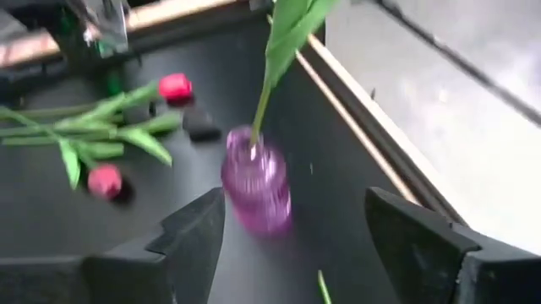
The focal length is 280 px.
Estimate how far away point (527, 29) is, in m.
1.833
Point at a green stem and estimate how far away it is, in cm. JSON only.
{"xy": [265, 95], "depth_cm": 16.7}
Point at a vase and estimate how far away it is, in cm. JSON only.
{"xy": [254, 176], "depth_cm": 23.6}
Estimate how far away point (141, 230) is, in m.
0.318
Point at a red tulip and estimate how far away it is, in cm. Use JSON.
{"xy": [104, 176], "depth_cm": 33.0}
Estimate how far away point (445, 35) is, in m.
1.864
